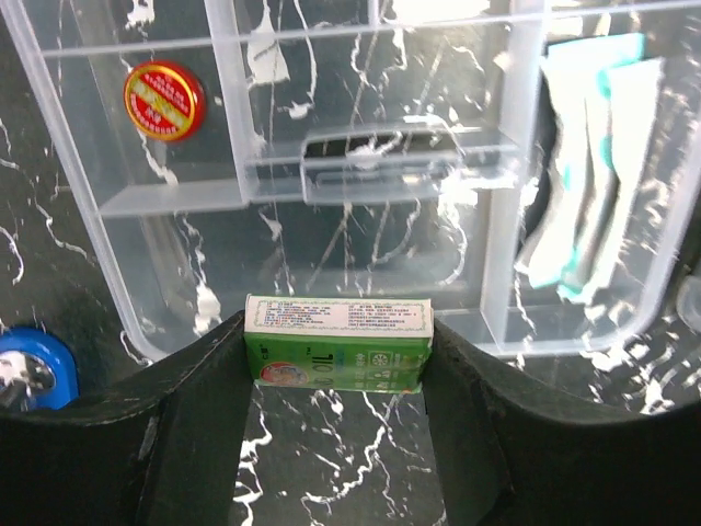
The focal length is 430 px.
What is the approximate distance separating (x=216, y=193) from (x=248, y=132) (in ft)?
0.085

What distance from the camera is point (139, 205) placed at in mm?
150

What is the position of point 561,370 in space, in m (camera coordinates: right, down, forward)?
(0.106, 0.051, 0.207)

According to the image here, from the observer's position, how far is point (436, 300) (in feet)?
0.620

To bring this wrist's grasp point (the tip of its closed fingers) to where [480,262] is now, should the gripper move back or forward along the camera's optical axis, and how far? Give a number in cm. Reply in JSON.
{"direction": "forward", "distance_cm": 3.0}

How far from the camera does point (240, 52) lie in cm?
14.3

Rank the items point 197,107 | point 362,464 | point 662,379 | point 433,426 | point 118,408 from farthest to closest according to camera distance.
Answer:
1. point 362,464
2. point 662,379
3. point 197,107
4. point 433,426
5. point 118,408

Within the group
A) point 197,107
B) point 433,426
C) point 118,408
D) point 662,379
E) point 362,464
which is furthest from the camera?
point 362,464

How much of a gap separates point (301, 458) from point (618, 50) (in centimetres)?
23.8

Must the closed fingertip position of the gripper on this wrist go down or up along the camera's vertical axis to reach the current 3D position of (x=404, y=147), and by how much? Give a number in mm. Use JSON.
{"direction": "up", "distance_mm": 62}

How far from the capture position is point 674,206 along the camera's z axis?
165 millimetres

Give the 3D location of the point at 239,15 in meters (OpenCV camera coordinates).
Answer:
(-0.033, -0.081, 0.138)

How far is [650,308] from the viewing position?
0.189 metres

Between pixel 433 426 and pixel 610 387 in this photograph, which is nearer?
pixel 433 426

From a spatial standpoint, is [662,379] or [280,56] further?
[662,379]

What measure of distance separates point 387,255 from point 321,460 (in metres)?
0.136

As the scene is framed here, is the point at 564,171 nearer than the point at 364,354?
No

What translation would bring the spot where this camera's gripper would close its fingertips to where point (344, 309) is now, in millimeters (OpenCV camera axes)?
(2, -6, -23)

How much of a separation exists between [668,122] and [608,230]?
42 millimetres

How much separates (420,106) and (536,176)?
5.3 centimetres

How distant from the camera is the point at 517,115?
146mm

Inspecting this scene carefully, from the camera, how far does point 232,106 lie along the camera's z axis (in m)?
0.141

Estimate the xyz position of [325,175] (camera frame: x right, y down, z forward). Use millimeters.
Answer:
(-6, -34, 163)

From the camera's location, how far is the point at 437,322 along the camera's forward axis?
0.129 meters

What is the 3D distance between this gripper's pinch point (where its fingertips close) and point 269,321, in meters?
0.032

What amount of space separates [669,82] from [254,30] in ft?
0.462

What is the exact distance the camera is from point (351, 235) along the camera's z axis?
0.574 feet
